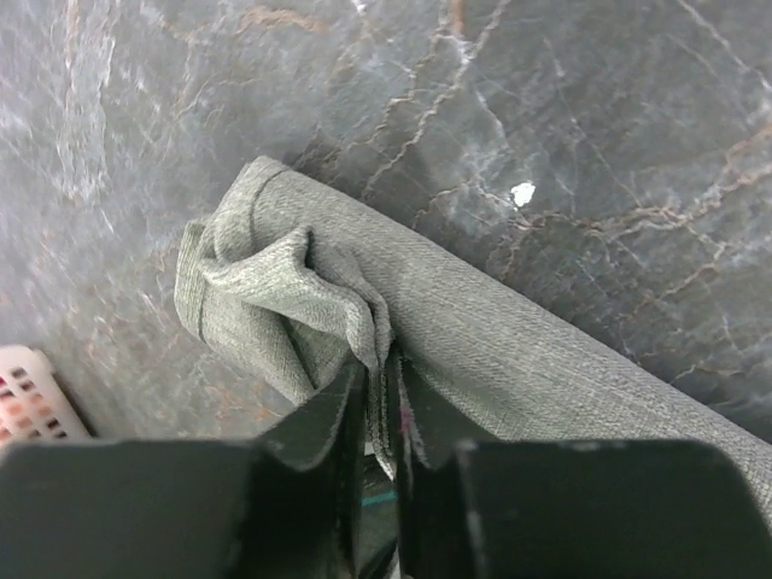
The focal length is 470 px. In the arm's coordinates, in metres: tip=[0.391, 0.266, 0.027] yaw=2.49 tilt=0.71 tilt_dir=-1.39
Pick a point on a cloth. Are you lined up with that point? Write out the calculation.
Cloth: at (296, 278)
Where the gripper would land if lowered vertically: (399, 338)
Error right in the image ≈ -0.009 m
Error up in the image ≈ 0.033 m
Image right, in the arm's axes = (cos(yaw), sin(yaw)) = (cos(2.49), sin(2.49)) = (-0.795, 0.606)
Image up, in the arm's axes = (-sin(yaw), cos(yaw)) = (-0.606, -0.795)
Move = error right × image right + error up × image up = -0.009 × (-0.795, 0.606) + 0.033 × (-0.606, -0.795) = (-0.013, -0.032) m
New position = tip + move = (0.391, 0.266) + (-0.013, -0.032) = (0.378, 0.234) m
Length of the move = √((-0.013)² + (-0.032)²) = 0.035 m
Lined up (within 0.02 m)? 0.035 ≥ 0.02, so no
